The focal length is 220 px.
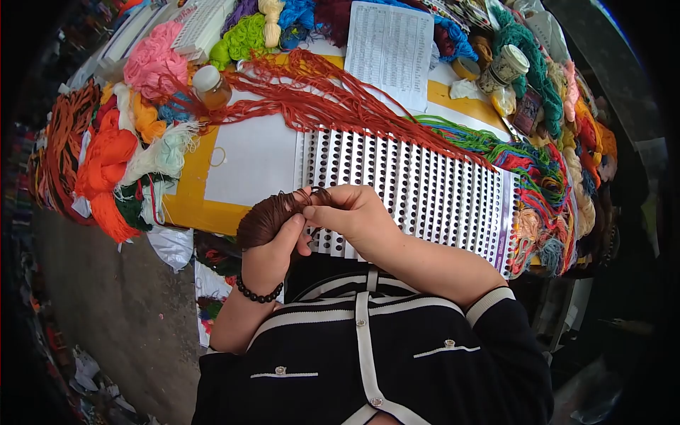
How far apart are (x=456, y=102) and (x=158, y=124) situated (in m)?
0.748

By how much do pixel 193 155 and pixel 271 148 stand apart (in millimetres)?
199

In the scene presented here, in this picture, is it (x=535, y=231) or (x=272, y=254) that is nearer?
(x=272, y=254)

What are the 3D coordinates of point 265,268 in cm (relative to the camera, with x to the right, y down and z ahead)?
(-8.2, 6.3, 24.1)

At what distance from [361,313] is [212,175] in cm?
40.0

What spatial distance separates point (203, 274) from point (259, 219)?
1.036 meters

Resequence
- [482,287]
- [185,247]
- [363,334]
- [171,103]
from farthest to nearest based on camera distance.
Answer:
[185,247] → [171,103] → [482,287] → [363,334]

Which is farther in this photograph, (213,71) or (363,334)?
(213,71)

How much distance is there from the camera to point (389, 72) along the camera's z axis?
1.445ft

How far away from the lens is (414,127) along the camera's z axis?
42.6cm

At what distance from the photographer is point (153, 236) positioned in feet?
2.318

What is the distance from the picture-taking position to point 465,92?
0.452 meters

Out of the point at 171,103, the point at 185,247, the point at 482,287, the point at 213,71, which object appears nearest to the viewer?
the point at 482,287

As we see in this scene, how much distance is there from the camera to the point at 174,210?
403 mm

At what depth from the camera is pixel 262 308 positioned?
275 millimetres

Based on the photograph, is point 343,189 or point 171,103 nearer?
point 343,189

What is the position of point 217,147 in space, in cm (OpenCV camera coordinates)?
(-26.6, -15.0, 42.4)

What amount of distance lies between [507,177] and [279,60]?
621 millimetres

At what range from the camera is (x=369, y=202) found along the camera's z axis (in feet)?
0.833

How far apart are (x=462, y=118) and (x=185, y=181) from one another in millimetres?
692

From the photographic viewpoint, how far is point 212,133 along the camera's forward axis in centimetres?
43.0

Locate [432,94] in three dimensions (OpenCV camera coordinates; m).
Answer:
(0.240, -0.300, 0.454)

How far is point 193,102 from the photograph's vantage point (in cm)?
40.7
